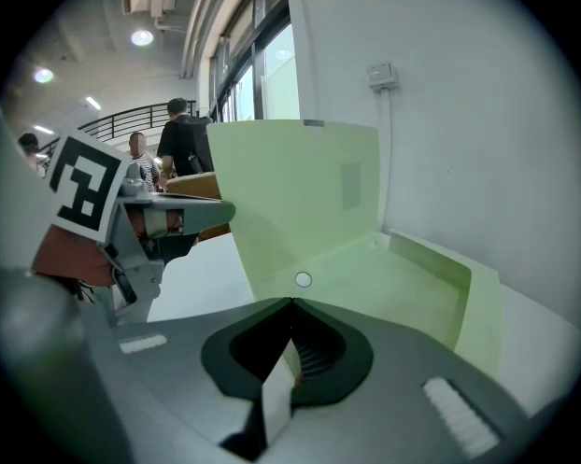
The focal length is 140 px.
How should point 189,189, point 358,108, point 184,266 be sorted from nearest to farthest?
point 184,266, point 358,108, point 189,189

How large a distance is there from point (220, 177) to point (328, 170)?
0.169 m

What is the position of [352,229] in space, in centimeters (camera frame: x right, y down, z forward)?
(13.7, -0.6, 29.4)

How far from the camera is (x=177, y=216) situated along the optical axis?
109 millimetres

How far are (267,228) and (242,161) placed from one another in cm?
9.8

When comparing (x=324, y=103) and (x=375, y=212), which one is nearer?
(x=375, y=212)

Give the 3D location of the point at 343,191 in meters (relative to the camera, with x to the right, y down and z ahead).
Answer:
(0.100, -0.076, 0.252)

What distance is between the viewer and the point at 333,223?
10.40 inches

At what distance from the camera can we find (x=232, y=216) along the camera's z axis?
166 mm

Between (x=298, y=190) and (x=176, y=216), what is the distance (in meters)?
0.161

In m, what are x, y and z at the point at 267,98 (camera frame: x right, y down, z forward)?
(-0.242, -1.358, 1.094)

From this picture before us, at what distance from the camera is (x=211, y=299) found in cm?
22.6

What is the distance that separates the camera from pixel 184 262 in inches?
12.68

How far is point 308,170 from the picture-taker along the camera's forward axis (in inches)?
8.13

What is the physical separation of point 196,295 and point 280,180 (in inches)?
10.26

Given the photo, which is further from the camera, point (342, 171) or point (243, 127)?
point (342, 171)

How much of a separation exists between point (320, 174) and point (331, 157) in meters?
0.038

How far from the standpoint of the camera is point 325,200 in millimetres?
239

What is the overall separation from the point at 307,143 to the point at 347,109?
384 mm

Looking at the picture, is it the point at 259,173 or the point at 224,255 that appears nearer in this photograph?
the point at 259,173

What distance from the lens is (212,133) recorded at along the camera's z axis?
5.43 inches

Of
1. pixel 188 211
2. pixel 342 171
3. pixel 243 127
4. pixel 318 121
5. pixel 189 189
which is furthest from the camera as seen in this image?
pixel 189 189

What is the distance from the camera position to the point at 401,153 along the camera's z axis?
1.015ft
